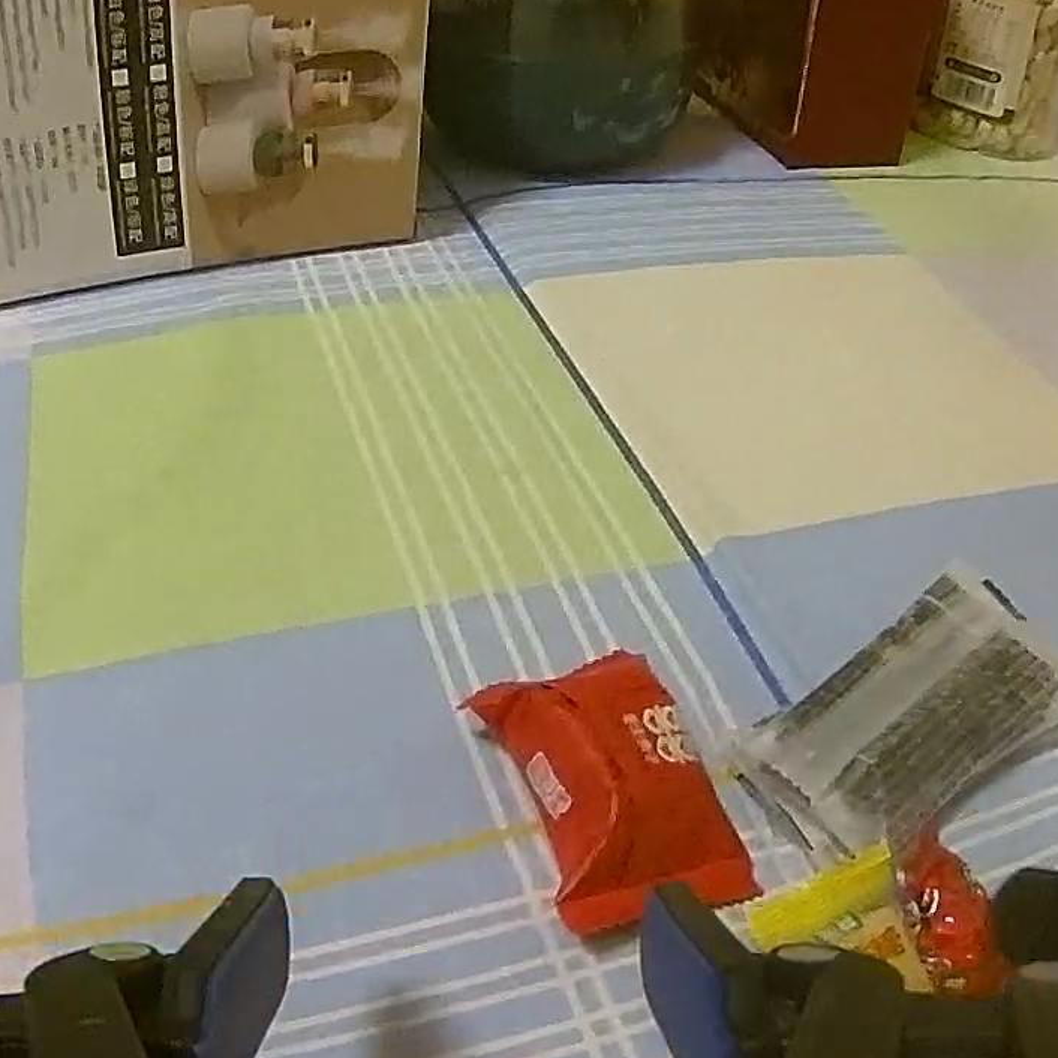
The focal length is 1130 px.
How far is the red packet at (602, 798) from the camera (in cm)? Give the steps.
Actual size ~ 3.4 cm
Opposite edges: (544, 826), (696, 755)
Apparent size = sqrt((696 - 544)**2 + (826 - 755)**2) = 168 px
Depth = focal length * actual size / apparent size = 1130 * 3.4 / 168 = 22.9 cm
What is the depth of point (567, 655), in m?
0.270
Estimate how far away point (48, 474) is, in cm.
31.0
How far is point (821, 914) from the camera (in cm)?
20.7
